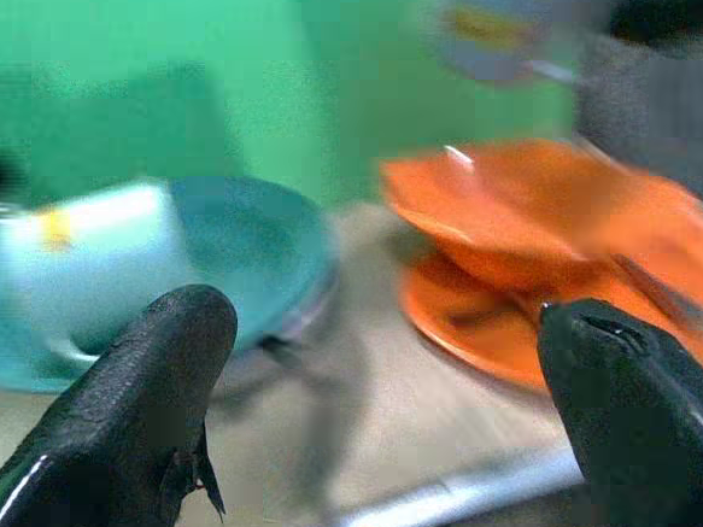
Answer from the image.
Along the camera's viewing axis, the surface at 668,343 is 0.074 meters out.
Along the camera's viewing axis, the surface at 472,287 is 0.335 meters out.
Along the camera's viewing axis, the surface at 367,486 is 0.242 meters out.
